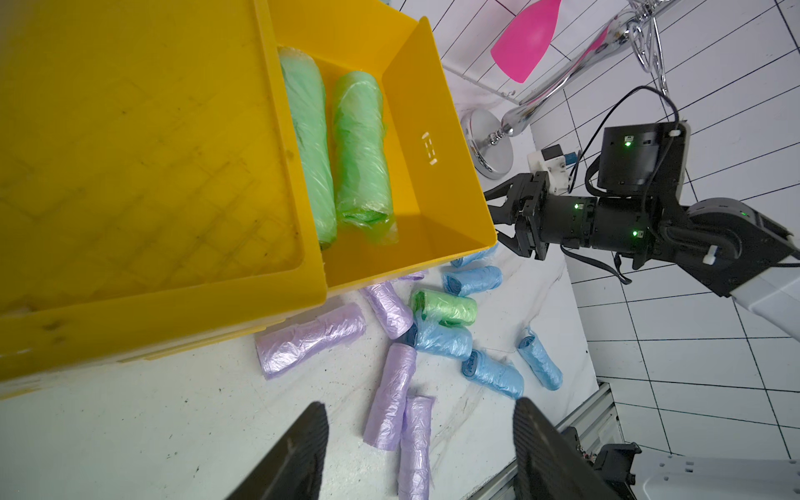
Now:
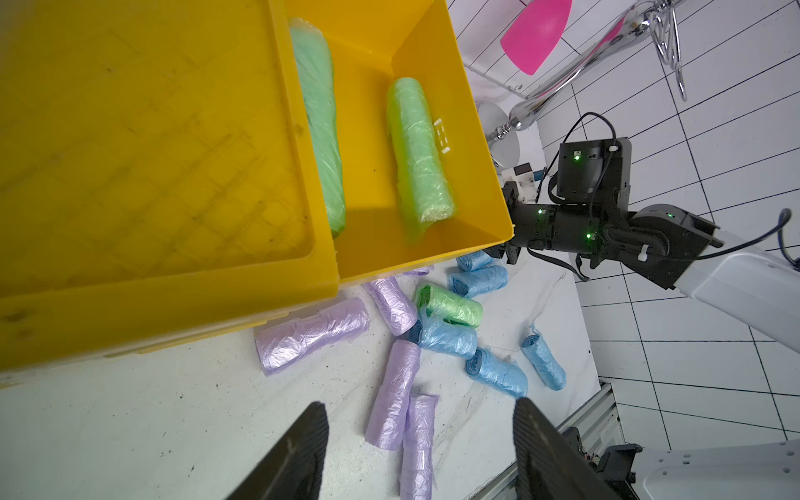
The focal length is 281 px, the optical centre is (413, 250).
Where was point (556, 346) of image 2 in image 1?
[552, 346]
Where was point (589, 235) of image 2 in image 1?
moved
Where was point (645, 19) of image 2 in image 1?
[627, 29]
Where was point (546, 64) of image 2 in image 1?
[536, 71]
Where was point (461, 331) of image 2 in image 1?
[456, 334]
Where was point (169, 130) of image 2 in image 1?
[175, 162]
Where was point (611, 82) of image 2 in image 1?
[601, 86]
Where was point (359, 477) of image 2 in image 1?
[358, 477]
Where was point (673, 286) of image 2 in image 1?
moved
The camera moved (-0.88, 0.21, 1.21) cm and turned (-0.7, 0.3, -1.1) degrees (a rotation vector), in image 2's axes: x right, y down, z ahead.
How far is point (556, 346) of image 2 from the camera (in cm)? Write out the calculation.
In image 1: (552, 346)
Lens distortion: small
Corrected for the turn = (552, 346) rotated by (0.7, -0.3, 1.1) degrees = (548, 345)
Shift in x = 548 - 556 = -8 px, too small to triangulate
Depth: about 58.4 cm
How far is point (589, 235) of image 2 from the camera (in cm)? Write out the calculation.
In image 1: it moved, so can't triangulate
Depth: about 31.9 cm
